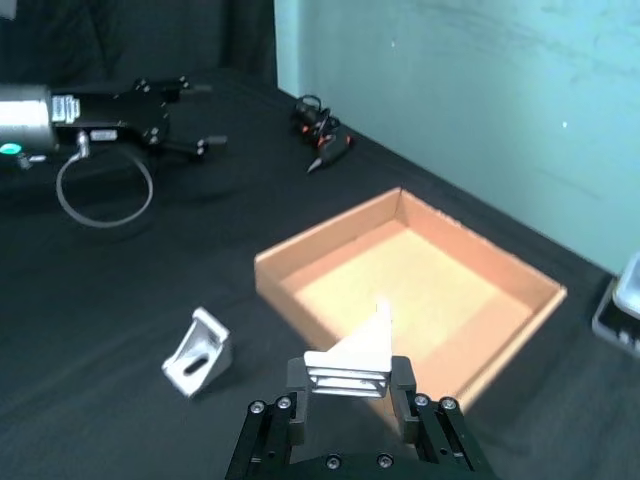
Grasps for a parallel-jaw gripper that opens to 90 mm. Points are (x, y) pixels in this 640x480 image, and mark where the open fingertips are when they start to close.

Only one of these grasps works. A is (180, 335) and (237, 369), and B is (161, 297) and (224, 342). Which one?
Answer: A

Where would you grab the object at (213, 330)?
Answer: [[174, 339], [221, 383]]

